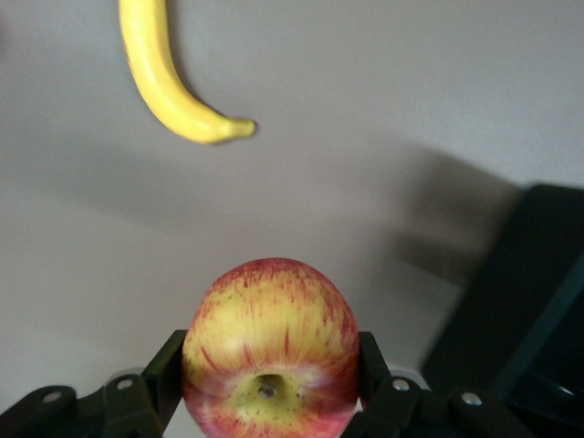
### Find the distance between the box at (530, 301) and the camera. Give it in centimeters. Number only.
30.0

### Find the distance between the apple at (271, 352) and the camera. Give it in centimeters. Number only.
12.1

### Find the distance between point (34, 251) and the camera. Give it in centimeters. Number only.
41.9

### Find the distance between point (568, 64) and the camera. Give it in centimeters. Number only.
34.3

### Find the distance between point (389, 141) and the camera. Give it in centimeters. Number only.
36.9

